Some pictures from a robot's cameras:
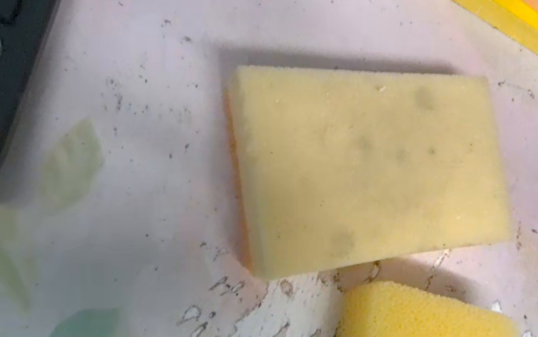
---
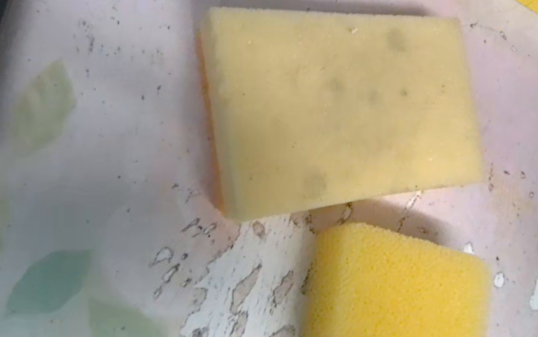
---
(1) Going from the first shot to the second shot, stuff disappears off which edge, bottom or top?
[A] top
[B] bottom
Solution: [A] top
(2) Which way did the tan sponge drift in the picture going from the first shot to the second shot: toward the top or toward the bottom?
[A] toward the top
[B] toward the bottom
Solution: [A] toward the top
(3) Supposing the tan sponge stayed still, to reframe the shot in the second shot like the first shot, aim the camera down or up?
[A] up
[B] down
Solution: [A] up
